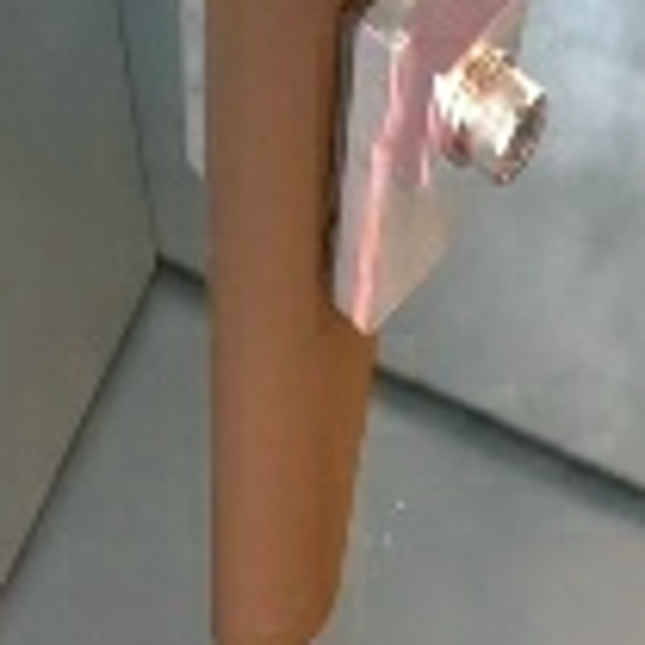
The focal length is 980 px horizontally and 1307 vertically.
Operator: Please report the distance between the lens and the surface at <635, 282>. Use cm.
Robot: 40.3
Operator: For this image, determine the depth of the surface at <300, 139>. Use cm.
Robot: 13.7
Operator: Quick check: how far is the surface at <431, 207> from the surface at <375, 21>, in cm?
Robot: 2.5
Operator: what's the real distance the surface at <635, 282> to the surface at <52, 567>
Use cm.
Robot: 24.9
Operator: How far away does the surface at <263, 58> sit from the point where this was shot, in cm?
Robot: 13.1
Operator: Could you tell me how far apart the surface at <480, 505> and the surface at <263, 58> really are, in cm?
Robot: 29.9
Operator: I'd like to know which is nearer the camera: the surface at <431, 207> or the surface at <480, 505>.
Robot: surface at <431, 207>
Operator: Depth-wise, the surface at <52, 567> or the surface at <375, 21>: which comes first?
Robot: surface at <375, 21>
